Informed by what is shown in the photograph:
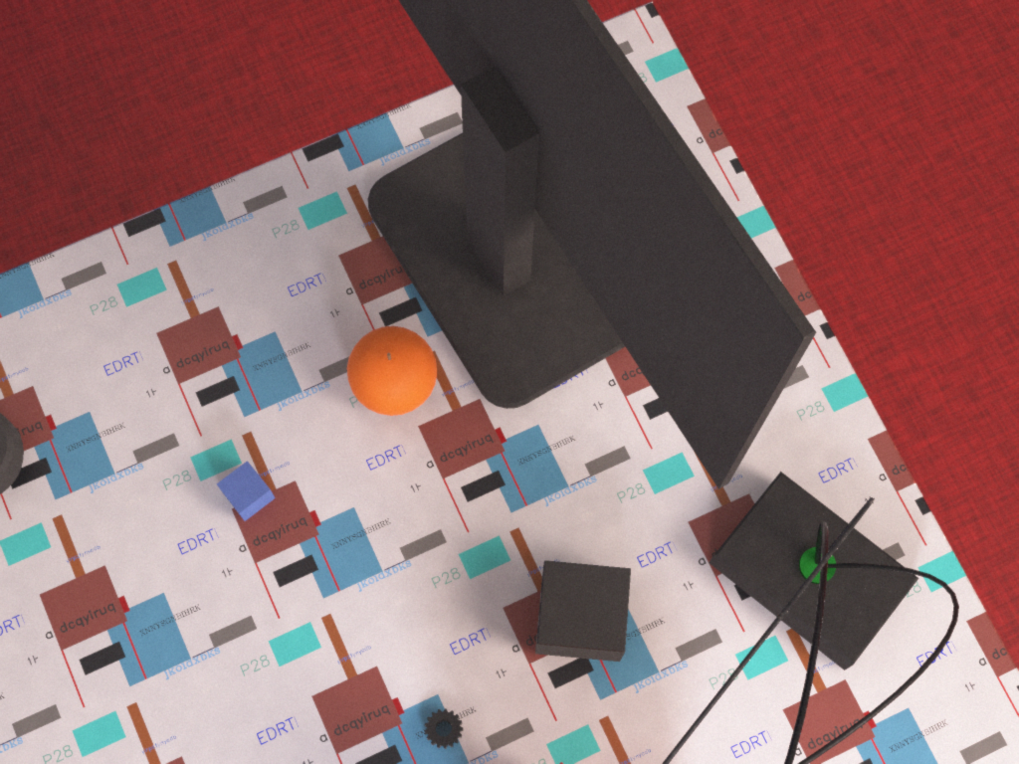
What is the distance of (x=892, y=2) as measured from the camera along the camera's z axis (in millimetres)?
2185

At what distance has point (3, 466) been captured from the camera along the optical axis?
1248 millimetres

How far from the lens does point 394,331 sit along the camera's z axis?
1.258m

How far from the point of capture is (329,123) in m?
2.130

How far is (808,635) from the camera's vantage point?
123.0 cm

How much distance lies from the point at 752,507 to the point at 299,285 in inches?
15.53

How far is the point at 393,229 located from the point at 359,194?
4.5 centimetres

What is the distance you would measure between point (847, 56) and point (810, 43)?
0.050m

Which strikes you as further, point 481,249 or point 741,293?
point 481,249

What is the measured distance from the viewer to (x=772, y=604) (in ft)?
4.034

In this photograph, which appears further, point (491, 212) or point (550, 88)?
point (491, 212)

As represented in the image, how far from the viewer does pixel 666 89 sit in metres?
1.377

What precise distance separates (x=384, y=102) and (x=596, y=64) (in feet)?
4.218

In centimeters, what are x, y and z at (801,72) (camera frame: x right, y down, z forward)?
(37.5, -39.8, 215.6)

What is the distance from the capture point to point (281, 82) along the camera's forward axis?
2146mm

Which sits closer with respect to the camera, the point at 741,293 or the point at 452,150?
the point at 741,293

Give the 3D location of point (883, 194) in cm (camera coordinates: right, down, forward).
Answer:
(46.9, -23.5, 210.8)
